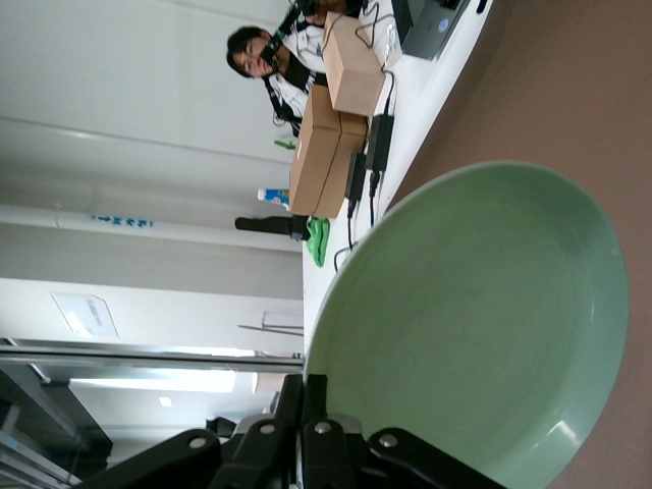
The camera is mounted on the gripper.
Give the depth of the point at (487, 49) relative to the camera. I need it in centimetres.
Around 45.1cm.

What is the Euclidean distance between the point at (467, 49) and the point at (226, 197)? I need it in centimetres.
About 238.0cm.

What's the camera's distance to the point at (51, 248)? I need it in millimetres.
Looks like 2505mm.

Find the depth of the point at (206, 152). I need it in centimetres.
The depth is 245.6cm.

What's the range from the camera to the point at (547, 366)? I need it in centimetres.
Roughly 18.9cm.

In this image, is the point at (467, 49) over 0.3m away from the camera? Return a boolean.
true

